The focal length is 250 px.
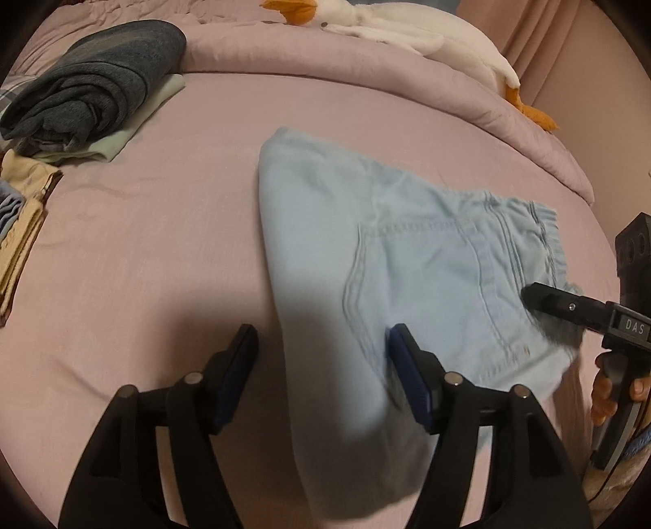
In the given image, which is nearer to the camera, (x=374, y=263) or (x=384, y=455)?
(x=384, y=455)

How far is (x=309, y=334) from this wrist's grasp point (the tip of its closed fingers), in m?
0.024

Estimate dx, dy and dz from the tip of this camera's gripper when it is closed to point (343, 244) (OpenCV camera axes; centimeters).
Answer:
(1.0, -4.6, 0.3)

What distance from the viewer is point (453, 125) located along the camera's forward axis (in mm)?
324

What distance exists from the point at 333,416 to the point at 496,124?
21.59 inches

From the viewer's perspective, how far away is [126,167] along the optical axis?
5.83 inches

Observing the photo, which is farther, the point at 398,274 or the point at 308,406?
the point at 398,274

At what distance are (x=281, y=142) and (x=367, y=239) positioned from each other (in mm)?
96

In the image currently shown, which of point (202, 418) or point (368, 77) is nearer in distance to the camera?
point (202, 418)

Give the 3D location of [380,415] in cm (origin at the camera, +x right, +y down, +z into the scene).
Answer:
(2.5, 6.8, 9.5)

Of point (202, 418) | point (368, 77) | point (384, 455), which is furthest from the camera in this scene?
point (368, 77)

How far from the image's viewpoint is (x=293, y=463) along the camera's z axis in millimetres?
86

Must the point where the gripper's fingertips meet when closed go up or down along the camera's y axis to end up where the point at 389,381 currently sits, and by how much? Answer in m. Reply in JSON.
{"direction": "down", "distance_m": 0.019}

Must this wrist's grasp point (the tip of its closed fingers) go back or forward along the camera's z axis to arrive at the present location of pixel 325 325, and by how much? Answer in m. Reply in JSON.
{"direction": "back", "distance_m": 0.021}

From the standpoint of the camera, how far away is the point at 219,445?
8.2 cm

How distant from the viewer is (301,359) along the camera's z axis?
10.4cm

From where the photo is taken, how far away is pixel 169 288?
0.374 ft

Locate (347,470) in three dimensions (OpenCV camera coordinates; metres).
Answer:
(0.010, 0.090, 0.081)

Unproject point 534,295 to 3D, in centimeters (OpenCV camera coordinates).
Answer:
(16.8, 2.4, 14.5)

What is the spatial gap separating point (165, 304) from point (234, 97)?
24.8cm

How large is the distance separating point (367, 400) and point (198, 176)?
17.7 centimetres

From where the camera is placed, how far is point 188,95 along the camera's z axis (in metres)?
0.219

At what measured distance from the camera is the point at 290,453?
88 millimetres

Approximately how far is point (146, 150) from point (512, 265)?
1.087ft

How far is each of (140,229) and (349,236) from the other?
0.433ft

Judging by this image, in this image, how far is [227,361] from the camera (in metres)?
0.082

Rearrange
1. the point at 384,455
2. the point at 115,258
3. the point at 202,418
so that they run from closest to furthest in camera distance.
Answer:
the point at 202,418, the point at 384,455, the point at 115,258
